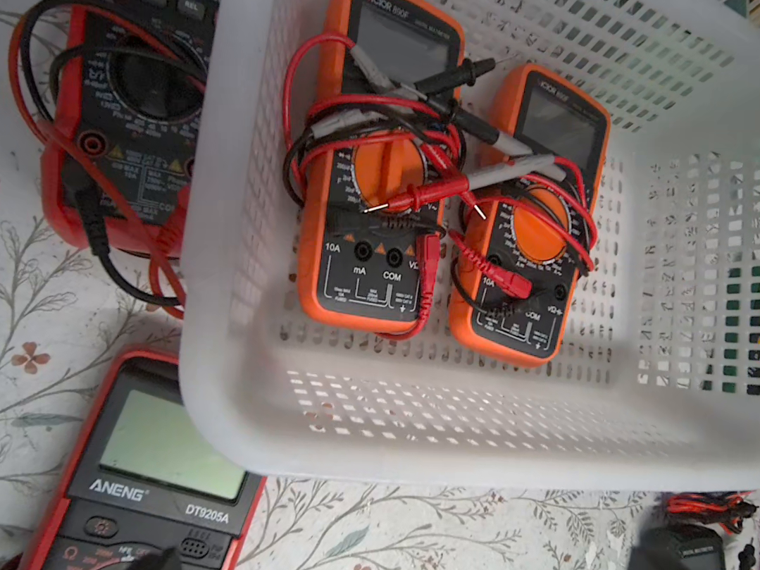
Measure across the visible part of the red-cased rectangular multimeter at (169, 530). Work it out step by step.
True size ≈ 8.5 cm
Edges: (59, 480), (236, 561)
Size in the image = sqrt((236 - 59)^2 + (561 - 480)^2) = 195 px
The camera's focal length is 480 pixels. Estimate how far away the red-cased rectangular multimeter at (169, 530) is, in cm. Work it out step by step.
Distance from the camera = focal length * true size / size in the image = 480 * 8.5 / 195 = 20.9 cm
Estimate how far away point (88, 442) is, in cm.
20.7
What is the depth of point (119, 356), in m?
0.218
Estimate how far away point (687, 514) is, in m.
0.377
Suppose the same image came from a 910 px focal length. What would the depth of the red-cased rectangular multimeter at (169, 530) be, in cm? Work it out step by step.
Distance from the camera = focal length * true size / size in the image = 910 * 8.5 / 195 = 39.7 cm
